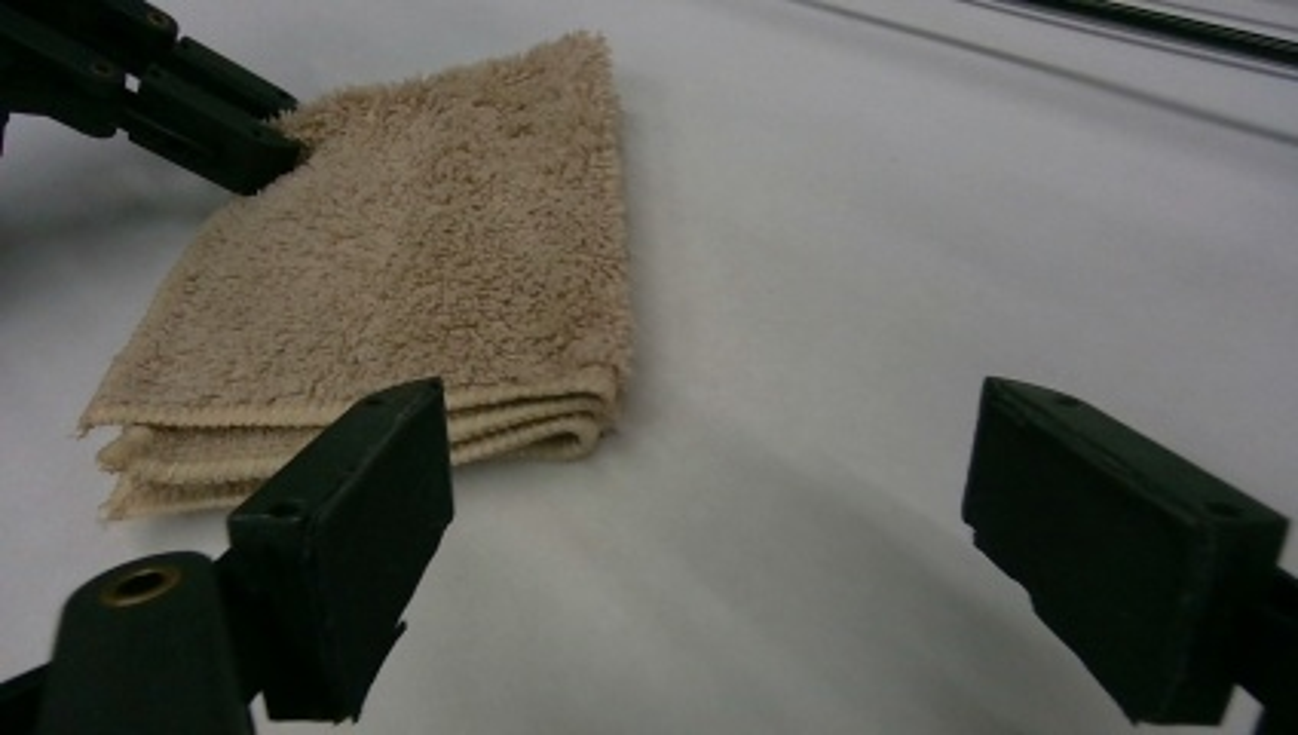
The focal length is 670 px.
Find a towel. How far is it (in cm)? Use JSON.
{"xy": [420, 261], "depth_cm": 16.7}
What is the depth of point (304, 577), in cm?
6.1
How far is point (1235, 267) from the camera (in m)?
0.141
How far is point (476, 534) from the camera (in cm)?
14.4
